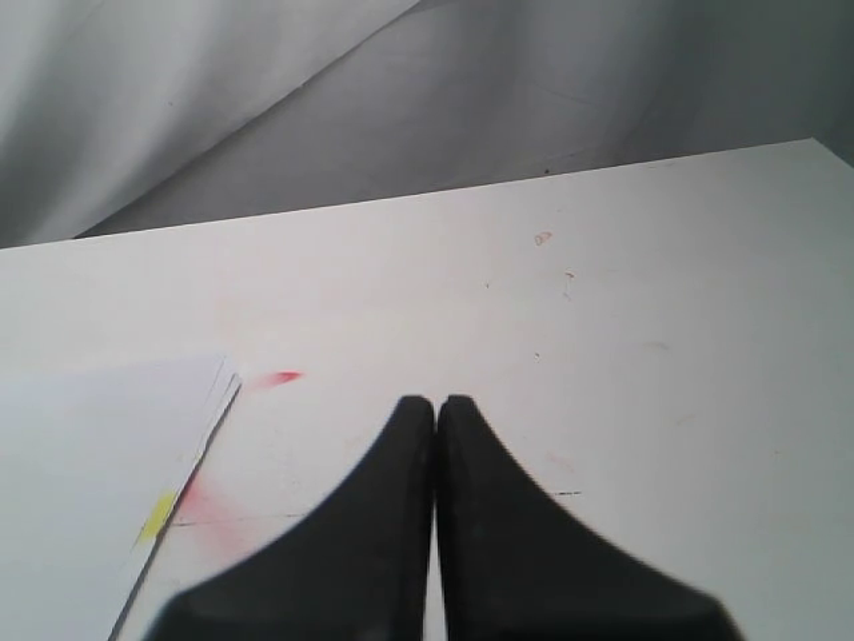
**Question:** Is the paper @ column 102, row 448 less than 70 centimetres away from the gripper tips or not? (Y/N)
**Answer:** Y

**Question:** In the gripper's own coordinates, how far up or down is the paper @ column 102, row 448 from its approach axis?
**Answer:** down: 16.4 centimetres

